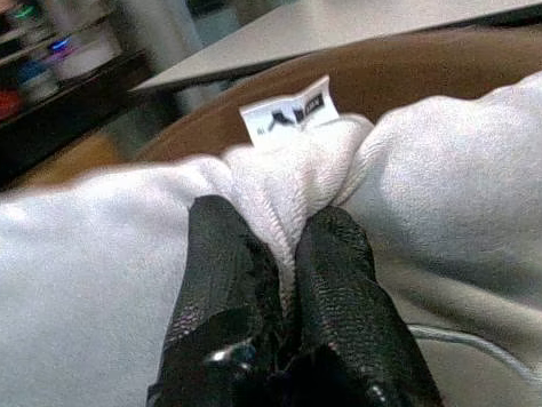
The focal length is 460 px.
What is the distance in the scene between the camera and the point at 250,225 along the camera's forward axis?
0.084 metres

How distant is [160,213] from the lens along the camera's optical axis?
0.102 meters

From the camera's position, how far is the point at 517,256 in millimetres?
96

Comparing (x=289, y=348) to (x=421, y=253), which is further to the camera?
(x=421, y=253)

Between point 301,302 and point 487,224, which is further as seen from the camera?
point 487,224

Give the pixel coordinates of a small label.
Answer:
[289,110]

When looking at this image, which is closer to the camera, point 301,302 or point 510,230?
point 301,302

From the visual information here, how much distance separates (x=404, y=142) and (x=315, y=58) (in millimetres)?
612

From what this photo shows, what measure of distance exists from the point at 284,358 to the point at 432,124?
0.066 meters

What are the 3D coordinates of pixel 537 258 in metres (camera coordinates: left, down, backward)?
(-0.053, 0.011, -0.097)

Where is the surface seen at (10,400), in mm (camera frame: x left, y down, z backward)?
(53, 40, -92)

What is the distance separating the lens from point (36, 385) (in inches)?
3.62

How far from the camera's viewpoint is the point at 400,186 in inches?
3.88

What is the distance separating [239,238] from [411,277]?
4.7 centimetres

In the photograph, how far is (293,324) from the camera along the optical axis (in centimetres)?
7.2

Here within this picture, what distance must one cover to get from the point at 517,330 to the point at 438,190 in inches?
1.33

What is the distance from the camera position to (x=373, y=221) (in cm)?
10.1

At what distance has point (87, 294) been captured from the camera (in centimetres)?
9.6
